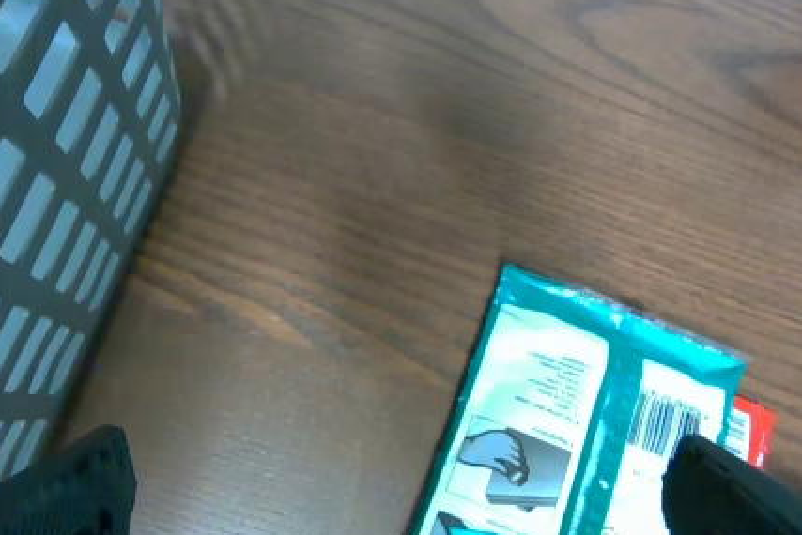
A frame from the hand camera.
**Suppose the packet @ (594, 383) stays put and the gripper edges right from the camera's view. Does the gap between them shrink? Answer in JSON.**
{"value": "yes"}

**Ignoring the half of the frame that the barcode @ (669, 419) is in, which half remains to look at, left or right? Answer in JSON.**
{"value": "left"}

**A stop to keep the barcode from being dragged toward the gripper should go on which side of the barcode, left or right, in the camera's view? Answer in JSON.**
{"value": "left"}

